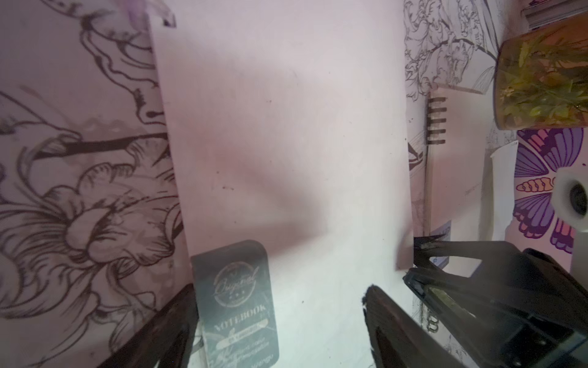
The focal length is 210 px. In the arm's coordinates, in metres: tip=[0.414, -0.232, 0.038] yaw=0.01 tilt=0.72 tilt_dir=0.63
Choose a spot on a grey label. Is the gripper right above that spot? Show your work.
Grey label: at (235, 302)
Where the gripper would land: (266, 280)
Gap right in the picture ≈ -0.016 m
Gap up in the picture ≈ -0.006 m
Picture right, in the arm's axes = (cos(yaw), sin(yaw)) = (cos(0.01), sin(0.01)) = (1.000, 0.010)
Picture up, in the arm's axes = (-sin(yaw), cos(yaw)) = (-0.010, 1.000)
Move = gap right × picture right + gap up × picture up = -0.016 × (1.000, 0.010) + (-0.006) × (-0.010, 1.000) = (-0.016, -0.006) m
New position = tip + move = (0.414, -0.232) + (-0.016, -0.006) = (0.398, -0.238) m
Distance to move = √((-0.016)² + (-0.006)²) = 0.017 m
Lined up (within 0.02 m)? 0.017 < 0.02, so yes
